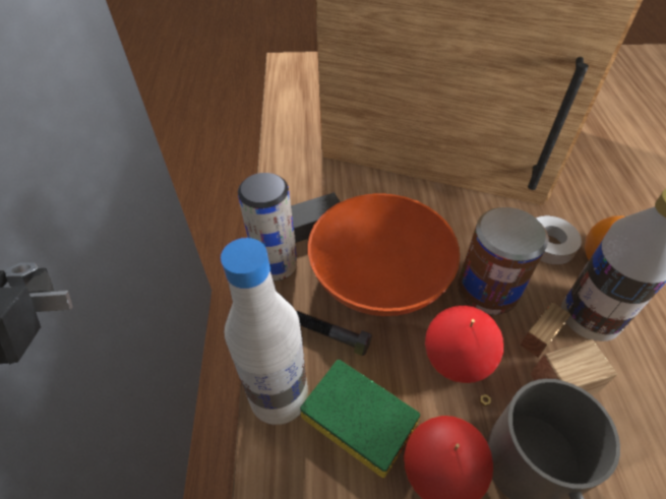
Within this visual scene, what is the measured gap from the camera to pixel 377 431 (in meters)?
0.444

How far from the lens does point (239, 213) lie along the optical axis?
177.7cm

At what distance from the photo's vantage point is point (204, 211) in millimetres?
1786

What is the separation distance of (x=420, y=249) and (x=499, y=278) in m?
0.126

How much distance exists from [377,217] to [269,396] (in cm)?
28.2

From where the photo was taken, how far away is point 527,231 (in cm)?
48.6

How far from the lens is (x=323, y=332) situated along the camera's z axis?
1.718ft

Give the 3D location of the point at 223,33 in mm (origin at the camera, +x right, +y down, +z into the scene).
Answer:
(-608, -1200, 2661)

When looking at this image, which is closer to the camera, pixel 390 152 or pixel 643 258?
pixel 643 258

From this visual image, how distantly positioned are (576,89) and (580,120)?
7.0 cm

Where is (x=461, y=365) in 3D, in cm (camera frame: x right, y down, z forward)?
(12.3, 11.1, 45.3)

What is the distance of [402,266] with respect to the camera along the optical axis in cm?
59.2

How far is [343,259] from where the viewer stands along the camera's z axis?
59.7cm

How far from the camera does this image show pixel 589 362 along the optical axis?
46.0 centimetres

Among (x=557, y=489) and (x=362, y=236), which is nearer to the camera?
(x=557, y=489)

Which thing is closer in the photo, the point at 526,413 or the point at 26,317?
the point at 26,317

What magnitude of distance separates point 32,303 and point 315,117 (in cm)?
51.5
